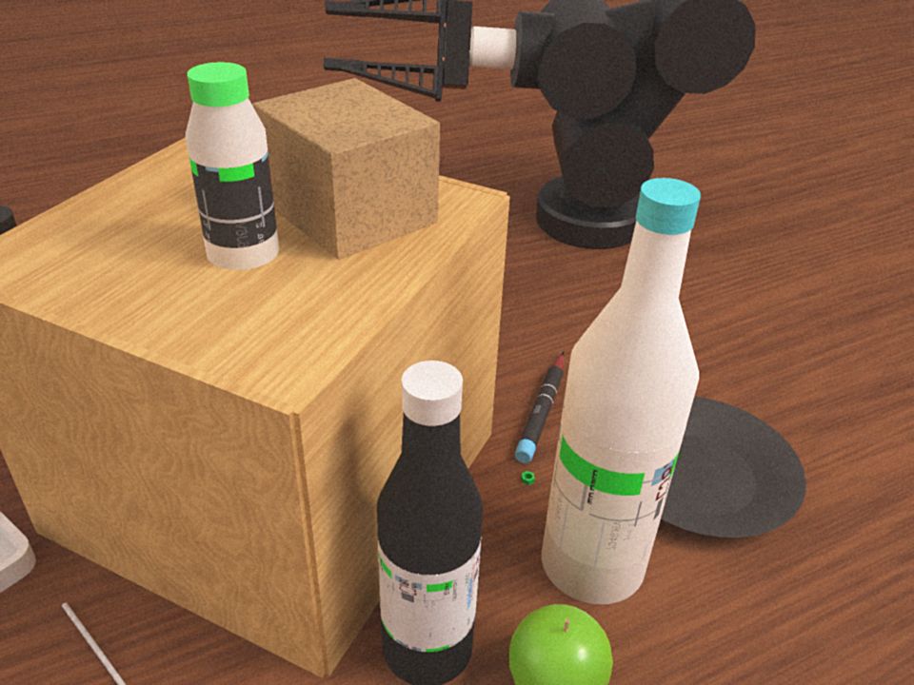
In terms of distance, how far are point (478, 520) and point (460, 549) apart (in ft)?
0.060

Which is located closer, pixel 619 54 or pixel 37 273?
pixel 37 273

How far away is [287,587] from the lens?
19.02 inches

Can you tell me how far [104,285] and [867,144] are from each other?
3.725 ft

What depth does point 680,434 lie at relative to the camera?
49.6cm

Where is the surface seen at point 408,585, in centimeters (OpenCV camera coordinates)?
(-2.7, 13.7, 46.4)

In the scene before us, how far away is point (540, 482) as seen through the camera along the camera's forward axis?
0.668 metres

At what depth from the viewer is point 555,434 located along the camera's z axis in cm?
71.3

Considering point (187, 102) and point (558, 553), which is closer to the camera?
point (558, 553)

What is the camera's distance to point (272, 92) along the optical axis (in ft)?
4.290

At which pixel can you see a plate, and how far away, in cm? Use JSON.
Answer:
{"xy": [732, 475], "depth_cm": 67.5}

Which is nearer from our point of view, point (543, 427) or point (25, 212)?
point (543, 427)

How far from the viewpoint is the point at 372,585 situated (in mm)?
553

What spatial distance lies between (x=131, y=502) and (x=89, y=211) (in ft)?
0.622

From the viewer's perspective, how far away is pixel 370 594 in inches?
21.83

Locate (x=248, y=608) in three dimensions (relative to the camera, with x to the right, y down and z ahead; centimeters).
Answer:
(-13.2, 16.8, 52.2)

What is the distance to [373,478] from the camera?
49.8cm

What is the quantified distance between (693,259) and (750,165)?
289mm
